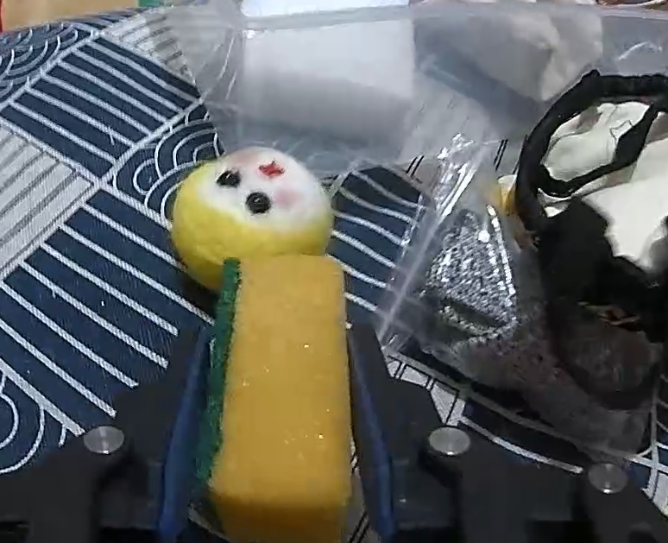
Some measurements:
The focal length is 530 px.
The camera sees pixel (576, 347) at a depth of 5.2in.
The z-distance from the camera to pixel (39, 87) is 8.0in.
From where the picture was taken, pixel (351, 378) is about 4.3in away.
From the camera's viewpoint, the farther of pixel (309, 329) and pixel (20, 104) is pixel (20, 104).
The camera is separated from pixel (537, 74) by 7.8in.
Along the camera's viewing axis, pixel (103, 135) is 7.6in out.
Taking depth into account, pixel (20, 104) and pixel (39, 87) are 0.5in apart.
